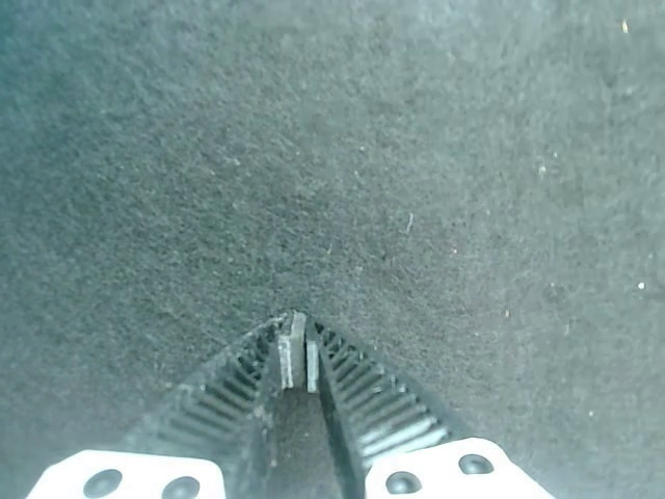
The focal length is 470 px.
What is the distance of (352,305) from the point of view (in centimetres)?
12.4

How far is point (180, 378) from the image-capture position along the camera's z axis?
14.3 centimetres

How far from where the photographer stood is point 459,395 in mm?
128

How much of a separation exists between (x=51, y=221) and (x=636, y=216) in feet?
0.51

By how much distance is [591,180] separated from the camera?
0.429ft

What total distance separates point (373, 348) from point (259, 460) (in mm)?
42

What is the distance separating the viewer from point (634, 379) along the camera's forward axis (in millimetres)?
128

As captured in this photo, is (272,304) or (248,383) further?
(272,304)

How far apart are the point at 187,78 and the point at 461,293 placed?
9.2 cm

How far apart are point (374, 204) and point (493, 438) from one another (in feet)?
0.24

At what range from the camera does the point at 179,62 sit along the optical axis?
12.5 cm

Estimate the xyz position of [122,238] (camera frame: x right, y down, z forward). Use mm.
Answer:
(-58, -1, 135)

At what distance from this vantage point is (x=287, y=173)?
0.436 feet

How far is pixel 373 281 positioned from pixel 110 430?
0.10 meters

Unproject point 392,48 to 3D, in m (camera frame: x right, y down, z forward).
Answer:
(0.017, -0.052, 0.126)

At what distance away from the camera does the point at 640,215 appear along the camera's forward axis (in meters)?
0.12

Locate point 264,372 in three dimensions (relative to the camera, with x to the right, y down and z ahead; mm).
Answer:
(-15, 31, 113)

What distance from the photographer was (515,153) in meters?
0.13
